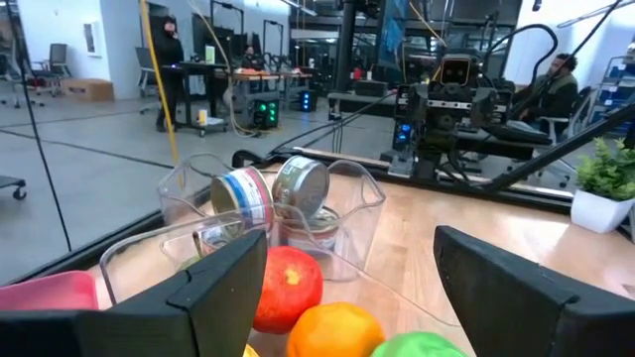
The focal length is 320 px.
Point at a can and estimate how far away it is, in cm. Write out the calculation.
Pixel: (303, 178)
Edges: (292, 205), (314, 161)
Size in the image = sqrt((314 - 292)^2 + (205 - 161)^2) = 49 px
Physical size ≈ 6.2 cm
Distance from the camera = focal length * physical size / size in the image = 320 * 6.2 / 49 = 40.5 cm
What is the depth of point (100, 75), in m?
5.495
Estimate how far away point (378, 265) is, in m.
0.425
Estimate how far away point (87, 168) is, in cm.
293.2
